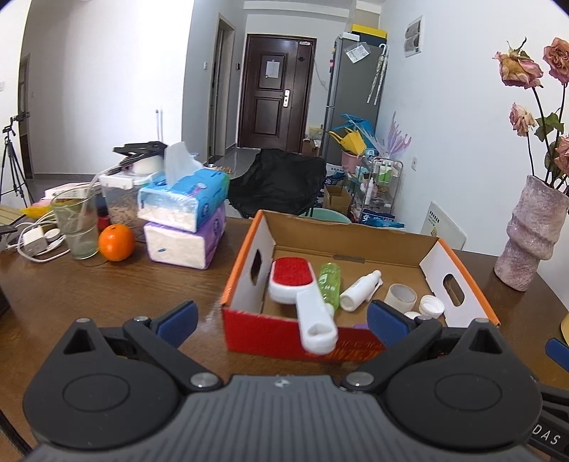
Between the surface at <269, 448> and the surface at <351, 151>, which is further from where the shot was taken?
the surface at <351, 151>
Along the camera's optical axis, how much farther is the surface at <176, 171> than the surface at <323, 361>? Round it.
around 3 inches
Say the depth of the surface at <120, 333>. Round it.
around 3 inches
